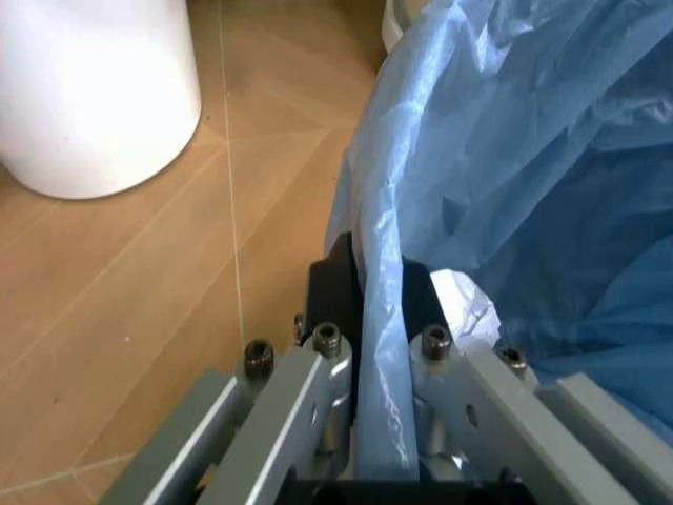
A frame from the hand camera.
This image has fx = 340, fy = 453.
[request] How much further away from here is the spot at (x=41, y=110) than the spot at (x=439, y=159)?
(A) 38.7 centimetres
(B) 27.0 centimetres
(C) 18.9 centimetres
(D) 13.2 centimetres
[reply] B
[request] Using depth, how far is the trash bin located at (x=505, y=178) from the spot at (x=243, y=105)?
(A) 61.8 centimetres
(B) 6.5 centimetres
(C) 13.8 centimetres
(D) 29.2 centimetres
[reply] A
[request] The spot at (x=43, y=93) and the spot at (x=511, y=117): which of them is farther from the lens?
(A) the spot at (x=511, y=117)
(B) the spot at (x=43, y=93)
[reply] B
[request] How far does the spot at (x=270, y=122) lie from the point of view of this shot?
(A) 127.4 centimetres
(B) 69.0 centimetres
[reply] B
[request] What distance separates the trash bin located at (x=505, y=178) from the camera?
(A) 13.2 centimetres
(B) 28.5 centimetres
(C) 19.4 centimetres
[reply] C
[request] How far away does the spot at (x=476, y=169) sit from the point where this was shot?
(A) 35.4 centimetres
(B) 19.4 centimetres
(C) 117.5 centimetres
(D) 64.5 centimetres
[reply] B
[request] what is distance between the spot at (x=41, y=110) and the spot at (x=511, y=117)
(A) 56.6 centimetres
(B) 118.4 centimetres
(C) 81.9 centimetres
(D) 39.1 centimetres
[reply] A
